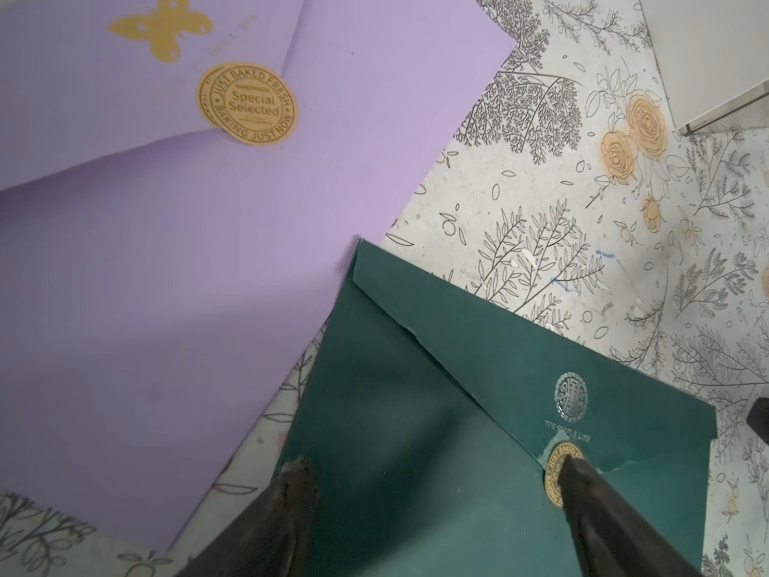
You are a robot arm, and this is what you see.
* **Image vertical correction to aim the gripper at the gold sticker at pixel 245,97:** up
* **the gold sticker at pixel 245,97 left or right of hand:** left
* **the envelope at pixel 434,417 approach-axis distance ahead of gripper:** 2.1 centimetres
